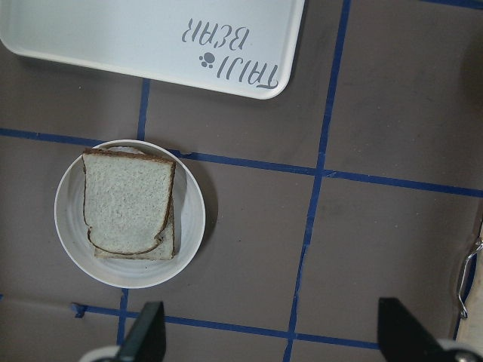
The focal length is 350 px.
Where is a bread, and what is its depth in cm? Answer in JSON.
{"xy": [128, 186], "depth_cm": 44.0}
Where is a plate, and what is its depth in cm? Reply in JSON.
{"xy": [119, 273], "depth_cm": 48.6}
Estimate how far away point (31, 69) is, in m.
0.462
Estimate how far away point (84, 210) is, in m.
0.444
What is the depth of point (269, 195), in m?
0.479
